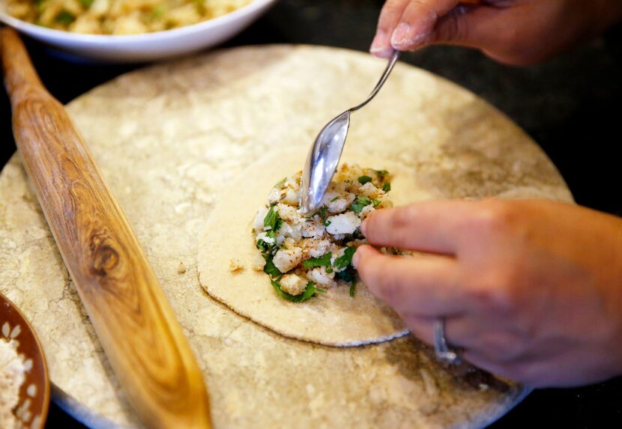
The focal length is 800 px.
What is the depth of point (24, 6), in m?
0.562
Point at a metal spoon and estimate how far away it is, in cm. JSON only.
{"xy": [330, 151], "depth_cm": 44.0}
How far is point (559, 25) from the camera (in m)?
0.490
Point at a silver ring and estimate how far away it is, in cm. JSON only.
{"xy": [443, 344], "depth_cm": 36.1}
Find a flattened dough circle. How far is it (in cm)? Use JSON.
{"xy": [255, 284], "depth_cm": 41.9}
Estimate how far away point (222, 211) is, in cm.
45.6
